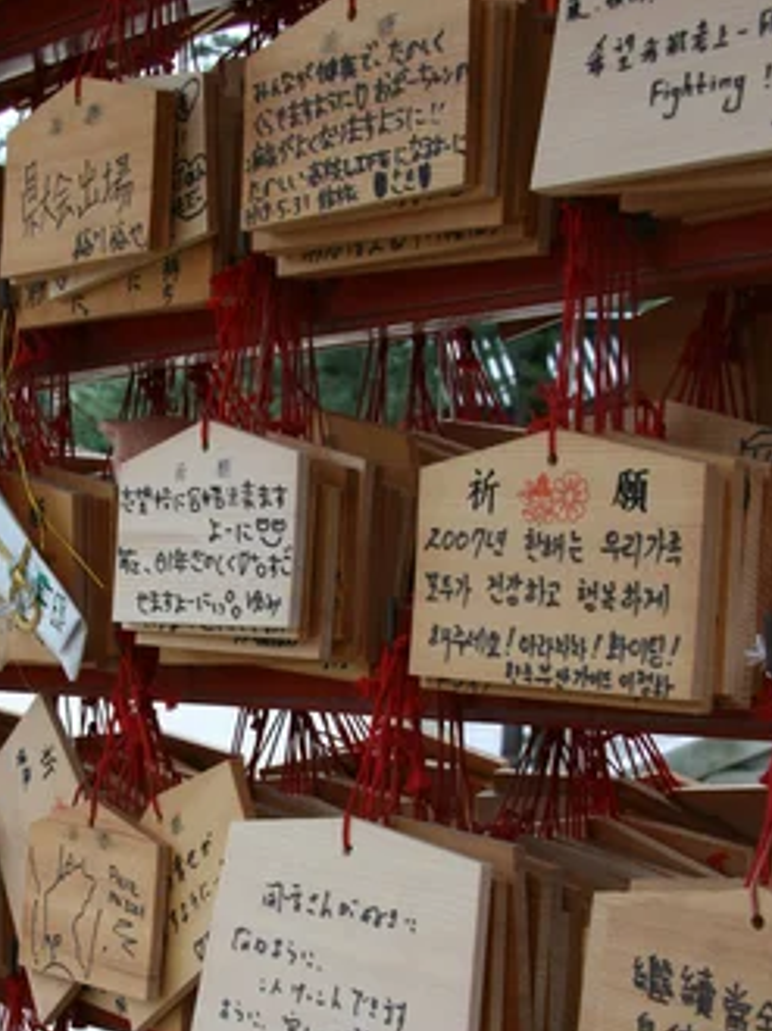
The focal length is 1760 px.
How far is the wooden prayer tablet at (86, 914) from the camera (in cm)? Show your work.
Opposite edges: (86, 801), (86, 990)
Actual size: about 13.8 cm
Size in pixels = 990 - 801 = 189 px
Distance from the camera = focal length * actual size / size in pixels = 1760 * 13.8 / 189 = 128.5 cm
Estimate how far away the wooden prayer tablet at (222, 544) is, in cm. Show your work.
Opposite edges: (212, 422), (212, 635)
Actual size: about 13.9 cm
Size in pixels = 635 - 422 = 213 px
Distance from the camera = focal length * actual size / size in pixels = 1760 * 13.9 / 213 = 114.9 cm
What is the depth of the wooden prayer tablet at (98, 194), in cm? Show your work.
Opposite edges: (87, 78), (87, 272)
Actual size: about 13.7 cm
Size in pixels = 272 - 78 = 194 px
Distance from the camera = focal length * actual size / size in pixels = 1760 * 13.7 / 194 = 124.3 cm
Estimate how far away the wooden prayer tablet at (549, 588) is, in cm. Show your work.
Opposite edges: (414, 571), (720, 571)
Actual size: about 16.5 cm
Size in pixels = 720 - 414 = 306 px
Distance from the camera = focal length * actual size / size in pixels = 1760 * 16.5 / 306 = 94.9 cm
